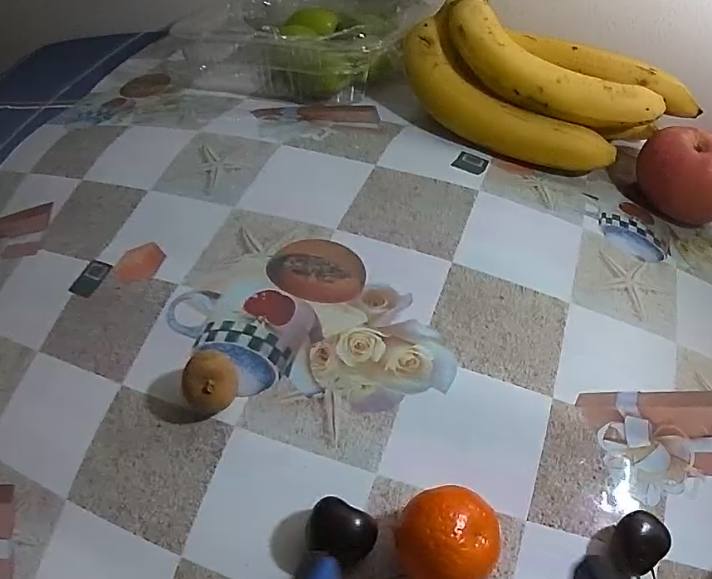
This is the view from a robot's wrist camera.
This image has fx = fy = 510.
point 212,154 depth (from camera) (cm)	33
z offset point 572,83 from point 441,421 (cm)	8
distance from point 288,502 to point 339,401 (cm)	5
